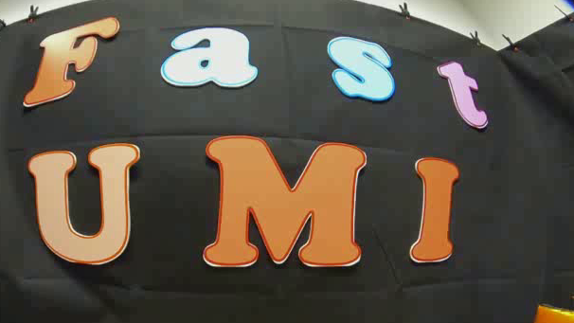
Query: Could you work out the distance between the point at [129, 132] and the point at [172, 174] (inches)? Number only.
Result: 5.9
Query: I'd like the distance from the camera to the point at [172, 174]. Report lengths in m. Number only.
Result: 0.593
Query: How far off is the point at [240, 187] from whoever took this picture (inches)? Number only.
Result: 23.9
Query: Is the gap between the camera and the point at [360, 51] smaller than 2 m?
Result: Yes
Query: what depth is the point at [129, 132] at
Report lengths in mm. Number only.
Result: 595
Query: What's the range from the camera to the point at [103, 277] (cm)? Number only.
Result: 50.0
